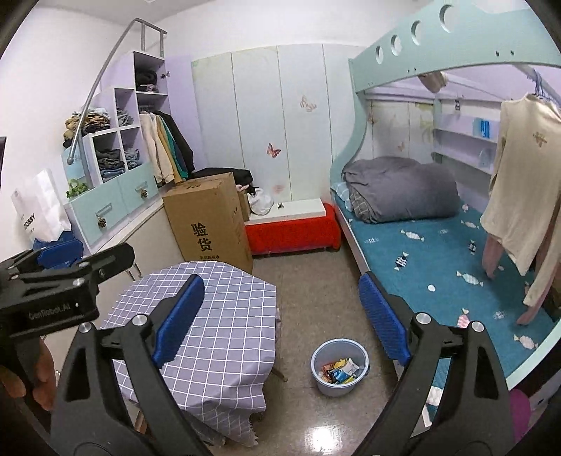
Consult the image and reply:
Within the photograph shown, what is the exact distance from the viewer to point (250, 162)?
6.295ft

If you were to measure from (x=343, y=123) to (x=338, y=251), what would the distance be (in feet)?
3.758

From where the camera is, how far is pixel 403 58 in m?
0.724

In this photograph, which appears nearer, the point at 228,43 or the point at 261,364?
the point at 261,364

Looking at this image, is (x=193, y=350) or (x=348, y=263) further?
(x=348, y=263)

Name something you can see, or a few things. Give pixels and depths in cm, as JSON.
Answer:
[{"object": "pale blue bin", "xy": [317, 354], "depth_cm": 80.8}, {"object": "floor", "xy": [309, 291], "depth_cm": 150.4}, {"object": "trash", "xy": [339, 370], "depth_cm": 80.1}]

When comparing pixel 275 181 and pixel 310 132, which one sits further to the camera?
pixel 275 181

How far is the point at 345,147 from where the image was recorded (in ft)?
6.012

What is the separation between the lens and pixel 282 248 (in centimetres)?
185.3

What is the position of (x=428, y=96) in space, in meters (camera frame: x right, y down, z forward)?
(1.432, -1.172, 1.522)

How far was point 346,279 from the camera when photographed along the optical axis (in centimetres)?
155.3

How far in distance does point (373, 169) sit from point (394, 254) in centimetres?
83.5

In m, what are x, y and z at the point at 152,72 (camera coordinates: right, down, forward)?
(-1.138, -1.257, 1.325)

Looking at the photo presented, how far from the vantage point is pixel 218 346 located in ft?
1.440

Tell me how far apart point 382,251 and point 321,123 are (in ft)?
3.968

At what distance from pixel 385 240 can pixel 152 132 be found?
1.740 metres

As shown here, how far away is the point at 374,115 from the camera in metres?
1.691

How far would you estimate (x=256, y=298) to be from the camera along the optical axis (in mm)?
582
